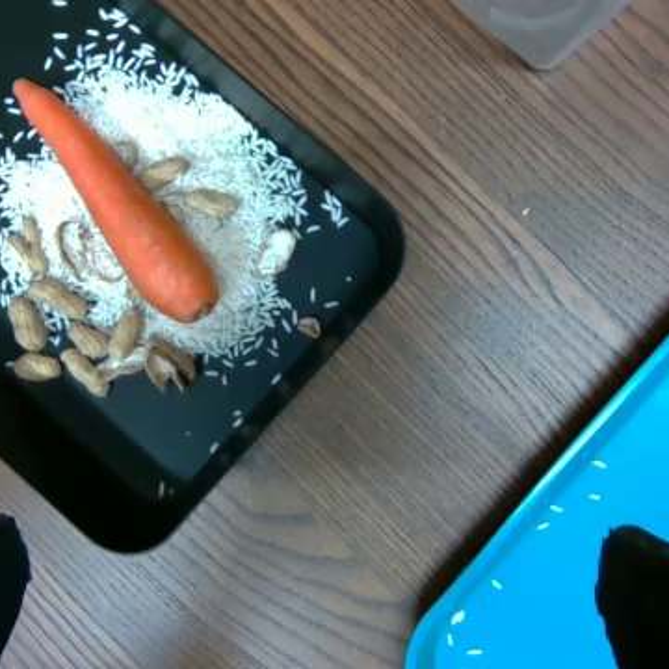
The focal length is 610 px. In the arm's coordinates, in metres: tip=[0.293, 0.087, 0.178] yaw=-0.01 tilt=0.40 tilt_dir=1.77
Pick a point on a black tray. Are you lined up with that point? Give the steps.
Black tray: at (277, 354)
Where the gripper would land: (346, 386)
Offset right in the picture ≈ -0.031 m
Offset up in the picture ≈ 0.015 m
Picture right, in the arm's axes = (cos(yaw), sin(yaw)) = (cos(-0.01), sin(-0.01)) = (1.000, -0.010)
Picture up, in the arm's axes = (-sin(yaw), cos(yaw)) = (0.010, 1.000)
Move = offset right · picture right + offset up · picture up = -0.031 · (1.000, -0.010) + 0.015 · (0.010, 1.000) = (-0.031, 0.015) m
Goal = tip + move = (0.293, 0.087) + (-0.031, 0.015) = (0.262, 0.102) m
Length of the move = √((-0.031)² + 0.015²) = 0.034 m
Lined up (within 0.02 m)? 0.034 ≥ 0.02, so no
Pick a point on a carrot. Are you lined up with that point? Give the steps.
Carrot: at (118, 207)
Where the gripper would land: (346, 386)
Offset right in the picture ≈ -0.092 m
Offset up in the picture ≈ 0.076 m
Picture right, in the arm's axes = (cos(yaw), sin(yaw)) = (cos(-0.01), sin(-0.01)) = (1.000, -0.010)
Picture up, in the arm's axes = (-sin(yaw), cos(yaw)) = (0.010, 1.000)
Move = offset right · picture right + offset up · picture up = -0.092 · (1.000, -0.010) + 0.076 · (0.010, 1.000) = (-0.091, 0.077) m
Goal = tip + move = (0.293, 0.087) + (-0.091, 0.077) = (0.202, 0.164) m
Length of the move = √((-0.091)² + 0.077²) = 0.119 m
Lined up (within 0.02 m)? 0.119 ≥ 0.02, so no
